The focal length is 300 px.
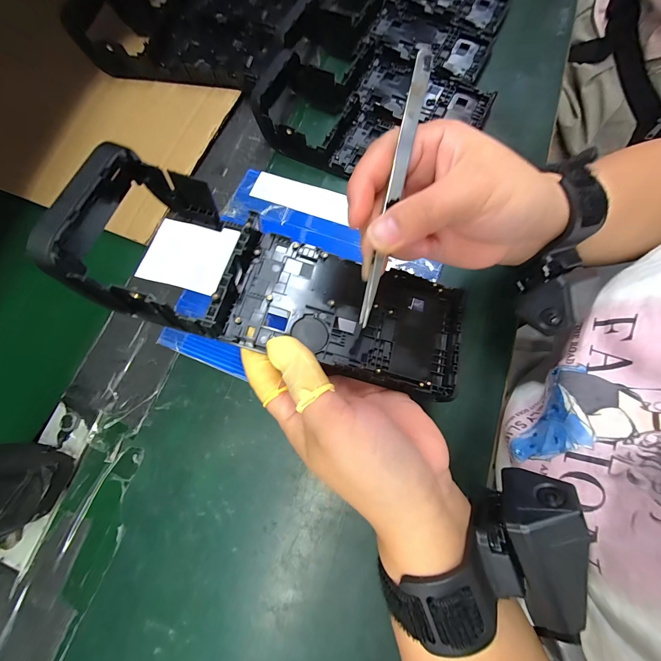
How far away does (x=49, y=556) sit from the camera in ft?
0.74

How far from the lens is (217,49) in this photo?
337 millimetres

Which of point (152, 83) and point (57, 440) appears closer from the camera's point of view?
point (57, 440)

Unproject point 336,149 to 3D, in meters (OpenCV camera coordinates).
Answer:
(0.006, -0.181, 0.304)

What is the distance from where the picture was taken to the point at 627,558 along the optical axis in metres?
0.13

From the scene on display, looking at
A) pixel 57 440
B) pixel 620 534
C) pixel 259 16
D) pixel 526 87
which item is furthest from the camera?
pixel 259 16

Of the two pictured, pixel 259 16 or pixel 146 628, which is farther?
pixel 259 16

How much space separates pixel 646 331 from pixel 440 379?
0.362 ft

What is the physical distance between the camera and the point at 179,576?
0.726ft

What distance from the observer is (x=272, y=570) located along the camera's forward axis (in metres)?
0.21

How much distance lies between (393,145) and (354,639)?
0.997ft

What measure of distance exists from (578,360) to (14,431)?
0.55 metres

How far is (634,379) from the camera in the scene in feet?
0.54

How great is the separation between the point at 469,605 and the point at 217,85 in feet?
1.52

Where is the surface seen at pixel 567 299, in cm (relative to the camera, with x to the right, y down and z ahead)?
(13.3, -1.7, 17.0)

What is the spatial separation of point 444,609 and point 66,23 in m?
0.56

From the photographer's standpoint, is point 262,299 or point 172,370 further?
point 172,370

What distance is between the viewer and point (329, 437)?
0.13 meters

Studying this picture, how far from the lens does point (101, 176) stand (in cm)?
14.3

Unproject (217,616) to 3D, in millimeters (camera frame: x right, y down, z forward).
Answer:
(-78, 198, 211)

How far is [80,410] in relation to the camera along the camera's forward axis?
25.3 cm

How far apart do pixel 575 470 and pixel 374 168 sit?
7.34 inches

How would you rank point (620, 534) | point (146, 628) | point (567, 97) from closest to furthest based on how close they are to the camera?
point (620, 534)
point (146, 628)
point (567, 97)
